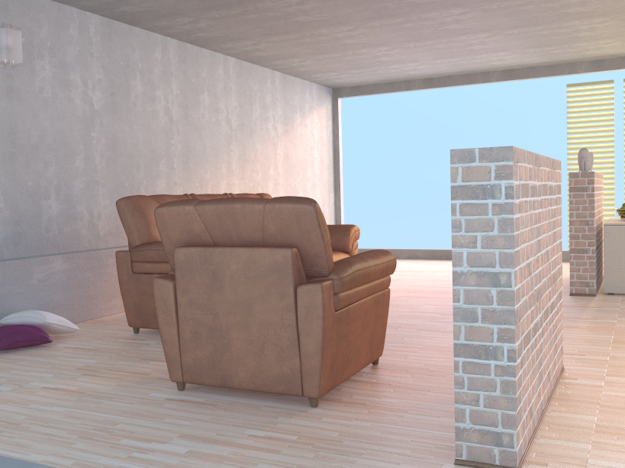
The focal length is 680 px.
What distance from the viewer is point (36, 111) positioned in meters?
4.98

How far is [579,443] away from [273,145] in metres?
6.25

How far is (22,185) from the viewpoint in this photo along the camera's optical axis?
487cm

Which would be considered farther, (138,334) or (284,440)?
(138,334)

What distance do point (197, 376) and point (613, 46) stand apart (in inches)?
253

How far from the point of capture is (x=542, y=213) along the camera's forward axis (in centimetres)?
277

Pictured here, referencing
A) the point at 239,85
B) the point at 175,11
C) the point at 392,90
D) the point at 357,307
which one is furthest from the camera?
the point at 392,90

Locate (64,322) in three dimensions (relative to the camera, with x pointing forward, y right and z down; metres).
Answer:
(4.54, -1.67, 0.60)

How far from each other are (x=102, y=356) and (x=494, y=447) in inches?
101

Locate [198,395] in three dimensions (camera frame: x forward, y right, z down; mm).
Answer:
(3164, -537, 756)

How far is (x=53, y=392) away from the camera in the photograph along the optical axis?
3.27 m

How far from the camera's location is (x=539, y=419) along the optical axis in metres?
2.66

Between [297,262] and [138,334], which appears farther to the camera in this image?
[138,334]

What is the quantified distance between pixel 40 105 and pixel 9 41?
576 mm

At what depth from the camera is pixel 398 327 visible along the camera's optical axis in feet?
15.3

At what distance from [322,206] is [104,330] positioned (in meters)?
5.10

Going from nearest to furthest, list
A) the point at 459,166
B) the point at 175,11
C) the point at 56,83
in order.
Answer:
the point at 459,166 < the point at 56,83 < the point at 175,11

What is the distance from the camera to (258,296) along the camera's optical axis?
2.94m

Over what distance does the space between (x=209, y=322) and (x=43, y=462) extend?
934 millimetres

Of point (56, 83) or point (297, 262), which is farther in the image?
point (56, 83)

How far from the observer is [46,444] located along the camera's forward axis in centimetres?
256

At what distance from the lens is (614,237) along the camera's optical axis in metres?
5.79

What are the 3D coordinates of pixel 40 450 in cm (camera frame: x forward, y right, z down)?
(250, -101, 81)
